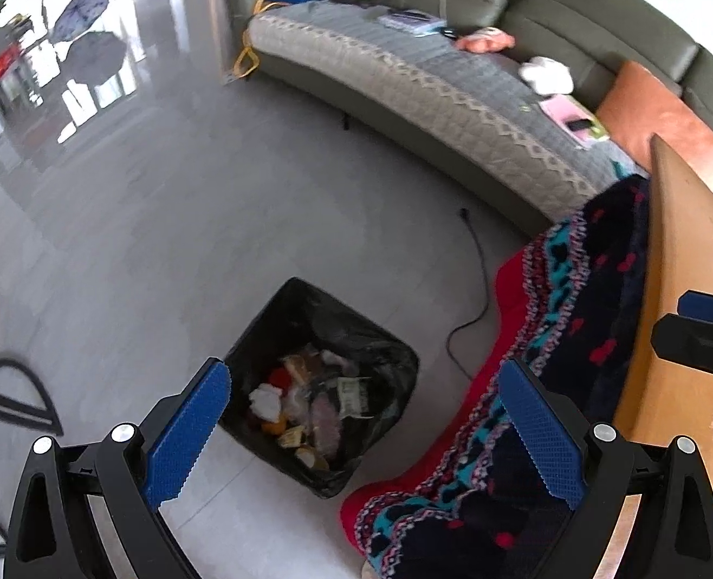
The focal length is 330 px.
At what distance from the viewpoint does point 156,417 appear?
0.241 ft

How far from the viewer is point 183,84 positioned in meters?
1.37

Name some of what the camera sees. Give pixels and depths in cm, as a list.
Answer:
- trash bin [389,360]: 63.4 cm

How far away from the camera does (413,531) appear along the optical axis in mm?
327

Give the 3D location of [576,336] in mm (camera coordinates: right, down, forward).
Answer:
(313, 69, 401)

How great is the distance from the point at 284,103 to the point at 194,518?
1535 mm

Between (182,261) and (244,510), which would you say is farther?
(182,261)

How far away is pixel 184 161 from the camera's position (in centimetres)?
110.8

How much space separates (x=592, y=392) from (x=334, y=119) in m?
1.30

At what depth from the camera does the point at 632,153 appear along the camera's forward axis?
764 mm

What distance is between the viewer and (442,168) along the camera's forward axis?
96.5 cm

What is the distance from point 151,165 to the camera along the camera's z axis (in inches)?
43.02

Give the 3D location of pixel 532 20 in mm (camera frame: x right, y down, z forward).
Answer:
(654, -1004, 814)

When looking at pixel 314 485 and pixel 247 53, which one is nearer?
pixel 314 485

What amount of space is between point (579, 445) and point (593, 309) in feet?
1.44

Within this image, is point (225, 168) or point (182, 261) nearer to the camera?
point (182, 261)

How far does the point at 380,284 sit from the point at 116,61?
2668 millimetres

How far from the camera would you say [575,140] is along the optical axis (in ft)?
2.35
